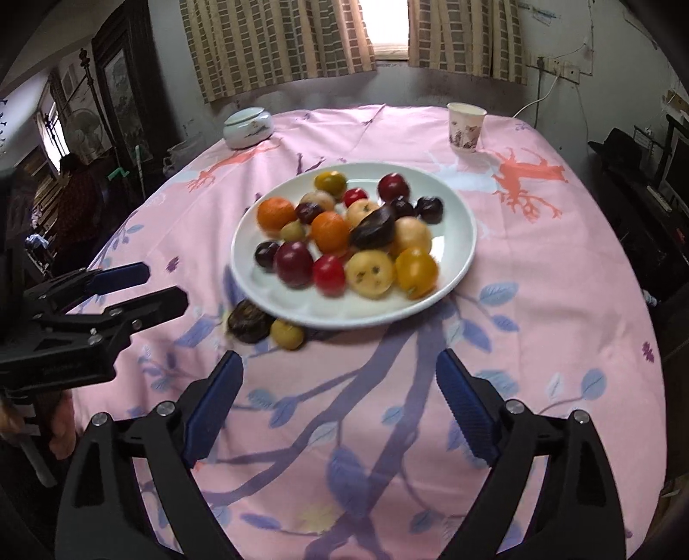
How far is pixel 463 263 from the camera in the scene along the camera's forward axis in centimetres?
20.6

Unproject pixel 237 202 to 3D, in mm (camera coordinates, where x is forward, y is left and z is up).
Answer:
(387, 166, 126)

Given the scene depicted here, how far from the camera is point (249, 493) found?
13.4cm

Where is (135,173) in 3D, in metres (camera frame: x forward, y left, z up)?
(1.300, 1.411, 0.745)

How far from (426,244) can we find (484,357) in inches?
4.40

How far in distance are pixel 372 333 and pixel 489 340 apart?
0.10 m

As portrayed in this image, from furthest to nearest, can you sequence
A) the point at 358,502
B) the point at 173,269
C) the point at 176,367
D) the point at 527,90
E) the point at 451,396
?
the point at 527,90 > the point at 173,269 > the point at 176,367 > the point at 358,502 > the point at 451,396

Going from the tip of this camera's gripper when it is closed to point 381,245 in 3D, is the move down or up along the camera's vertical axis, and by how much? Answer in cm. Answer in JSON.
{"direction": "up", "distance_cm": 6.6}

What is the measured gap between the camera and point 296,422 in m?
0.17

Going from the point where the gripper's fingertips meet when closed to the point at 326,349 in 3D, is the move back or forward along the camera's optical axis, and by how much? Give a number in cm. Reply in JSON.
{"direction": "forward", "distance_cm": 8.1}

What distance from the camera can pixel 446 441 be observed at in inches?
5.76

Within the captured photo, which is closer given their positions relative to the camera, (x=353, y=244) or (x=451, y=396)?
(x=451, y=396)

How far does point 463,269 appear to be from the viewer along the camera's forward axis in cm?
19.9

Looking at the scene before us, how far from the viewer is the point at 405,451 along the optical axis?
0.488 feet

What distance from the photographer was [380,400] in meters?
0.18

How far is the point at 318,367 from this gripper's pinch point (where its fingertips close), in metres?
0.08

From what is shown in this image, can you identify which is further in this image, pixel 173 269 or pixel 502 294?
pixel 173 269

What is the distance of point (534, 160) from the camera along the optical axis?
346 millimetres

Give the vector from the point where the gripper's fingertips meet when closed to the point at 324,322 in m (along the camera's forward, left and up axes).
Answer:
(0.057, 0.013, 0.007)

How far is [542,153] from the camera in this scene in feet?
1.18

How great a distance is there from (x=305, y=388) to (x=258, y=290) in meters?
0.10

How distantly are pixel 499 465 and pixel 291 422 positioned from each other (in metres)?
0.16

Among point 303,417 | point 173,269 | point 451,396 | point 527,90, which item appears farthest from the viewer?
point 527,90

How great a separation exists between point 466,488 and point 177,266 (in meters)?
0.39

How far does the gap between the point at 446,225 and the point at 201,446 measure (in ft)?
0.93

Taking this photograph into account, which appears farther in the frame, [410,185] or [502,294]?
[410,185]

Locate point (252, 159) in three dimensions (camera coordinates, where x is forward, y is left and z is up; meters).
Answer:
(0.484, 0.183, 0.252)
